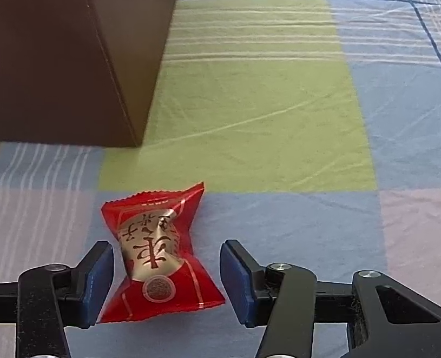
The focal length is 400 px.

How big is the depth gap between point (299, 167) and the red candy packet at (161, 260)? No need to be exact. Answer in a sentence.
Point (299, 167) is more remote from the camera than the red candy packet at (161, 260) by 8 centimetres.
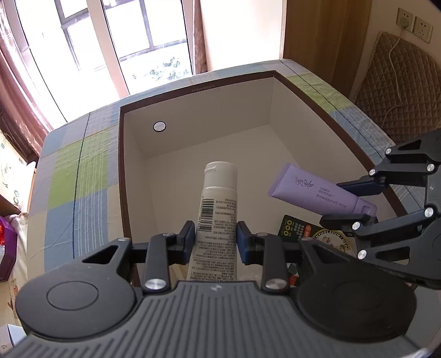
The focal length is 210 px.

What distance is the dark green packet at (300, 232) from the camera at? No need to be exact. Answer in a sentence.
From the viewpoint of this photo, the dark green packet at (300, 232) is 25 centimetres away.
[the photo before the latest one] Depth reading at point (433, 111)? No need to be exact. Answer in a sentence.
The distance from the camera to point (433, 111) is 23 centimetres.
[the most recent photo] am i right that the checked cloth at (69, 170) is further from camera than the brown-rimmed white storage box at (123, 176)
Yes.
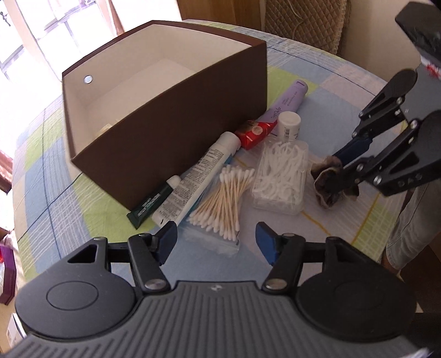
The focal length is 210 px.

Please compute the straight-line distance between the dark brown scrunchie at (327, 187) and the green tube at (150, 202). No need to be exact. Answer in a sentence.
The estimated distance from the green tube at (150, 202) to the dark brown scrunchie at (327, 187) is 20 centimetres.
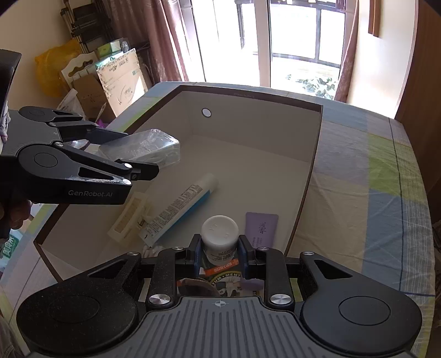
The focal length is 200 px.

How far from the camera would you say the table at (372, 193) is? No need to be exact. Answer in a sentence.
Looking through the camera, the table at (372, 193) is about 28 centimetres away.
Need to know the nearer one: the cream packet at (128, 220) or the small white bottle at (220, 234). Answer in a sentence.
Between the cream packet at (128, 220) and the small white bottle at (220, 234), the one that comes first in depth is the small white bottle.
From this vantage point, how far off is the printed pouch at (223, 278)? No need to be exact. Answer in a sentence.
The scene depth at the printed pouch at (223, 278) is 24 centimetres.
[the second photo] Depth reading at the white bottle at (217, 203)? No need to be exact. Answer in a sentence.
Looking through the camera, the white bottle at (217, 203) is about 15 centimetres away.
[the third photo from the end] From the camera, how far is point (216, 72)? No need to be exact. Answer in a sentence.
Point (216, 72) sits 52 centimetres from the camera.
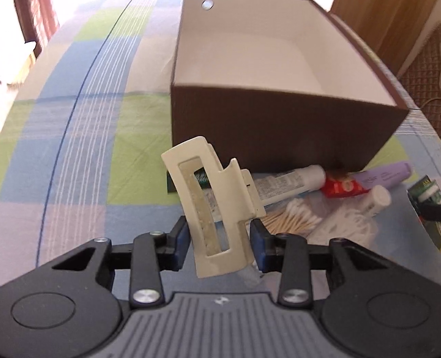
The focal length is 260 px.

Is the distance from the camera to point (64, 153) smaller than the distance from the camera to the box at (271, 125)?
No.
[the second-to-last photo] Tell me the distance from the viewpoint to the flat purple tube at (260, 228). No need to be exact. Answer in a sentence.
The depth of the flat purple tube at (260, 228) is 26 centimetres.
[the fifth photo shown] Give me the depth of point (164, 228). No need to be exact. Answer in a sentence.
Point (164, 228) sits 23 centimetres from the camera.
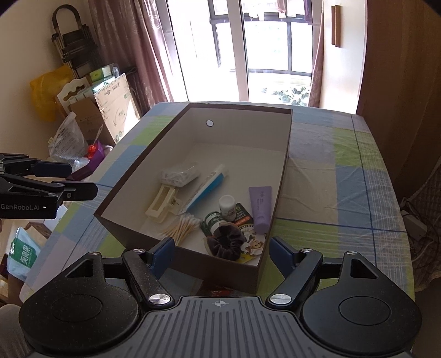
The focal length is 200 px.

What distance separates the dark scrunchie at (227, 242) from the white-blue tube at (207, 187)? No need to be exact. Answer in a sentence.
The distance separating the dark scrunchie at (227, 242) and the white-blue tube at (207, 187) is roughly 13 centimetres.
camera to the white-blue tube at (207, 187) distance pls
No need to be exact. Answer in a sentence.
In this image, the depth of the white-blue tube at (207, 187) is roughly 39 centimetres.
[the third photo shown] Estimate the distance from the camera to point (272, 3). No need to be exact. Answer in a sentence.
The scene depth at point (272, 3) is 69 centimetres.
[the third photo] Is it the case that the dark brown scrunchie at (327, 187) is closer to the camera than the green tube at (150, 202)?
Yes.
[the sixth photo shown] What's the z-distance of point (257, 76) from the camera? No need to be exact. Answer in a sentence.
In camera coordinates, point (257, 76) has a depth of 259 centimetres.
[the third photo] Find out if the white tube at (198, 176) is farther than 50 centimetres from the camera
No.
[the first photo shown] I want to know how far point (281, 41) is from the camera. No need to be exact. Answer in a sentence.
Looking through the camera, point (281, 41) is about 26 centimetres away.
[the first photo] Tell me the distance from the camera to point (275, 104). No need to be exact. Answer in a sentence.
Measured from the camera, point (275, 104) is 23 centimetres away.
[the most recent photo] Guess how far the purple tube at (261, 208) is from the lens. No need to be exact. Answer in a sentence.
From where the picture was taken, the purple tube at (261, 208) is about 34 centimetres away.
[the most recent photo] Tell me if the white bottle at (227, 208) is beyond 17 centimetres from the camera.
Yes.
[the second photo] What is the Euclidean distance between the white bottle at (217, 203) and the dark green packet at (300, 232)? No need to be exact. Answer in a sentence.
Measured in 3D, the distance from the white bottle at (217, 203) to the dark green packet at (300, 232) is 16 centimetres.
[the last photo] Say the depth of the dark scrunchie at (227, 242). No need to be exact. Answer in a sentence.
Looking through the camera, the dark scrunchie at (227, 242) is about 30 centimetres away.
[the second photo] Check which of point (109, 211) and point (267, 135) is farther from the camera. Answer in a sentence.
For point (109, 211) versus point (267, 135), the deeper object is point (267, 135).
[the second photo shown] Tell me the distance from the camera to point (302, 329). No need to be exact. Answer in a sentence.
The depth of point (302, 329) is 4 centimetres.
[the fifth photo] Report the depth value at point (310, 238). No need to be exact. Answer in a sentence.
Point (310, 238) has a depth from the camera of 22 centimetres.
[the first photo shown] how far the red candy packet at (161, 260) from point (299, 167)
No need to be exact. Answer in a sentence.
As the crow flies, the red candy packet at (161, 260) to point (299, 167) is 11 centimetres.
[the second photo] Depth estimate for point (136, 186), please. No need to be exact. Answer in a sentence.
The depth of point (136, 186) is 23 centimetres.
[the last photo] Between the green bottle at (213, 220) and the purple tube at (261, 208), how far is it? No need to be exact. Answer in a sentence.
The distance from the purple tube at (261, 208) to the green bottle at (213, 220) is 8 centimetres.
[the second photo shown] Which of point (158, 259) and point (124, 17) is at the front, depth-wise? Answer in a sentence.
Between point (158, 259) and point (124, 17), the one closer to the camera is point (158, 259).
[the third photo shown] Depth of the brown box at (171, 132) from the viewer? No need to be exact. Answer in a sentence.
The z-distance from the camera to the brown box at (171, 132) is 20 centimetres.
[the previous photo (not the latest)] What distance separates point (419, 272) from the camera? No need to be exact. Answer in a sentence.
Point (419, 272) has a depth from the camera of 23 centimetres.
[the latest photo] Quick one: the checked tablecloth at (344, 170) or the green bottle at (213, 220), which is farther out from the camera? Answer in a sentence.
Of the green bottle at (213, 220) and the checked tablecloth at (344, 170), the camera is farther from the checked tablecloth.
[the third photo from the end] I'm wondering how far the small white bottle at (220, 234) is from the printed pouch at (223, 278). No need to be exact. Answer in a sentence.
The real-world distance between the printed pouch at (223, 278) and the small white bottle at (220, 234) is approximately 13 centimetres.
